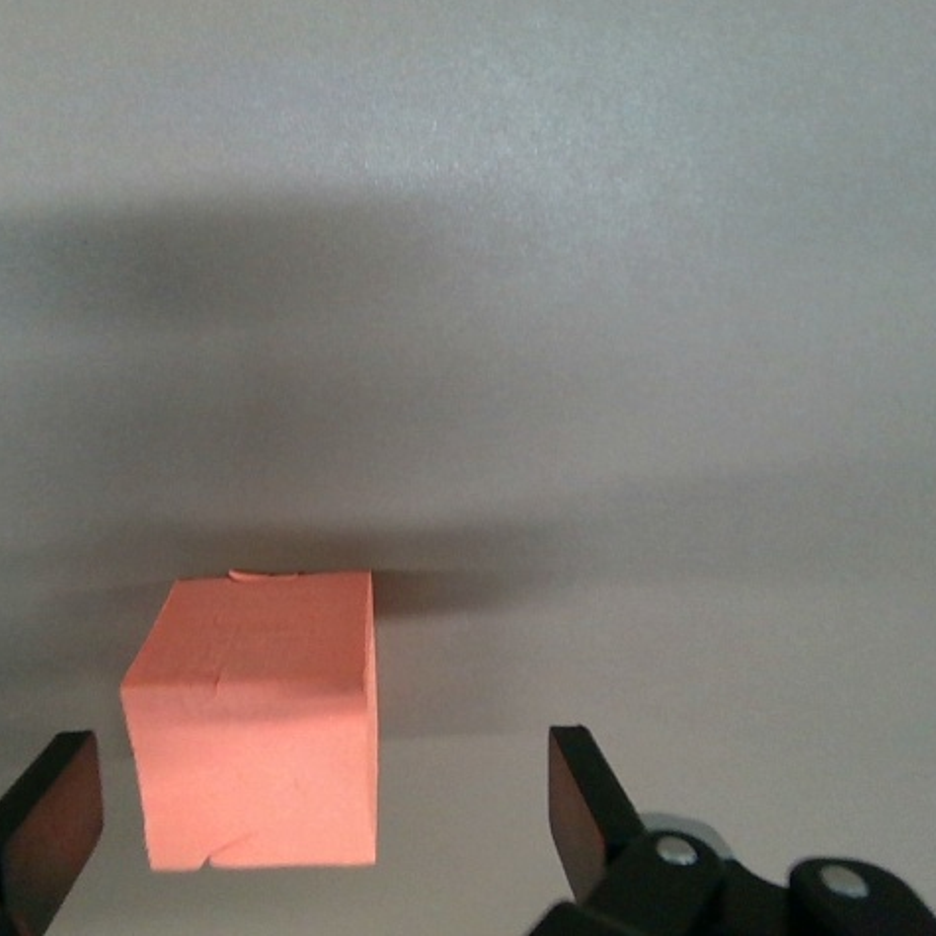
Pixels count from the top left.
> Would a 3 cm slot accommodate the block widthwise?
no
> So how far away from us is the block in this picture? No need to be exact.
around 19 cm
